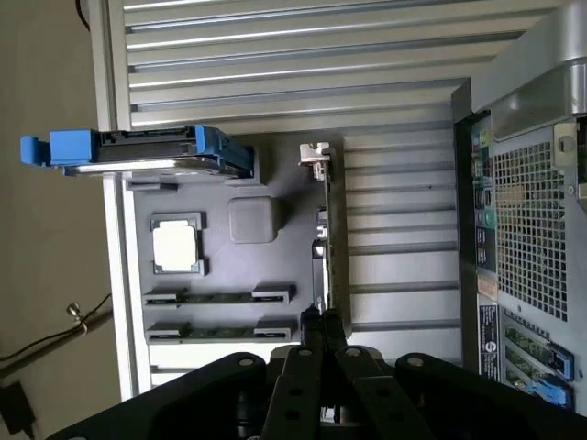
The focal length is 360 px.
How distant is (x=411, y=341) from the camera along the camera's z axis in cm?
36.1

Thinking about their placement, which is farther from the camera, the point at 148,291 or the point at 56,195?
the point at 56,195

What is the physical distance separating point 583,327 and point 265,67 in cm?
32.9

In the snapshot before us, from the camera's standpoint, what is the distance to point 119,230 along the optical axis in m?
0.38

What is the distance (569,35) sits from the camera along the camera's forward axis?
0.612ft

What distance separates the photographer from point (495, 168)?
292 millimetres

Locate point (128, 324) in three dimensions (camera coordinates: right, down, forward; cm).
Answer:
(-17.7, 10.8, 38.8)

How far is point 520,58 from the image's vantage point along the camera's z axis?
22.3 cm

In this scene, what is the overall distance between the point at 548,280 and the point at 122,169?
27.8 cm

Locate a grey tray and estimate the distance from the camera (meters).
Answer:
(275, 267), 0.360 meters

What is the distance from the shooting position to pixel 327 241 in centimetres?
28.3

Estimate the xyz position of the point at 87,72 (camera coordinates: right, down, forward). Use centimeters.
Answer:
(-70.5, -52.0, 122.7)

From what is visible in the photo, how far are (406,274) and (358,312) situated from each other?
0.202 ft

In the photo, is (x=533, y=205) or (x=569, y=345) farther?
(x=533, y=205)

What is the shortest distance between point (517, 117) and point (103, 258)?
131.4cm

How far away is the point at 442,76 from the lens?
1.125 ft

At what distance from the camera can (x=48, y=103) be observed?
4.100 feet

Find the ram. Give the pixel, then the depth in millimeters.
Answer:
[327, 247], 286 millimeters

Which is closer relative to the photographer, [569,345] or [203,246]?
[569,345]
